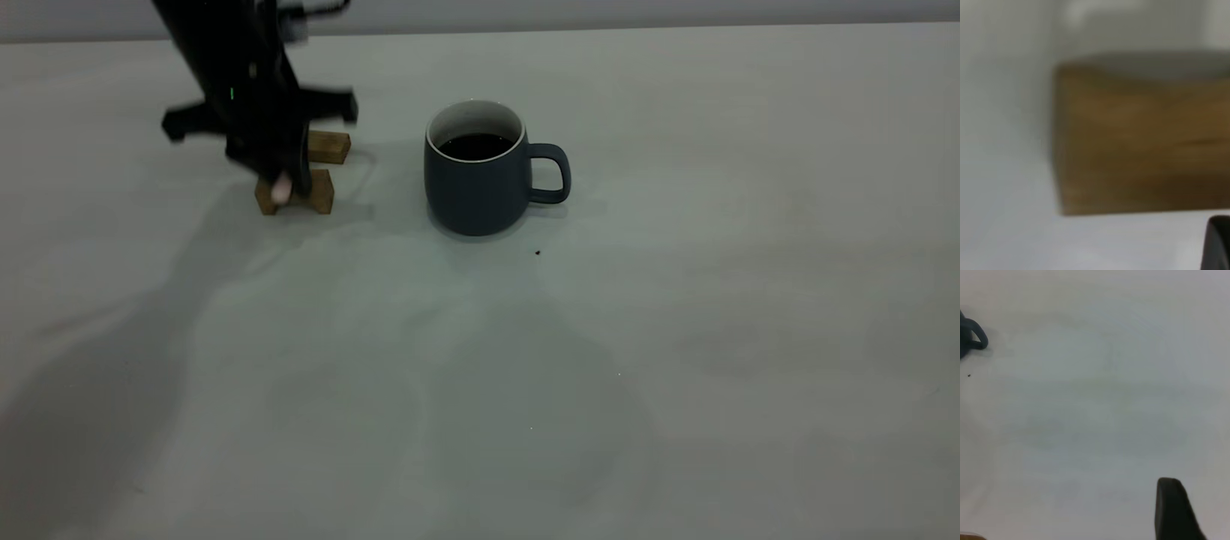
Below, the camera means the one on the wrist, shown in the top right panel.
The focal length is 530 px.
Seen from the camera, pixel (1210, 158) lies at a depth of 14.3 cm.
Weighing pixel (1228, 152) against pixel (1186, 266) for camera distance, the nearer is pixel (1228, 152).
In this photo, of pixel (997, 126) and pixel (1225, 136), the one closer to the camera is pixel (1225, 136).
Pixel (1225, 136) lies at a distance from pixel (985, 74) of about 7.1 cm.
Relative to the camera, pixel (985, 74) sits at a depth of 15.6 cm.
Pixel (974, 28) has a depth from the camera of 15.1 cm.
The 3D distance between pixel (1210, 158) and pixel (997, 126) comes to 6.5 cm.
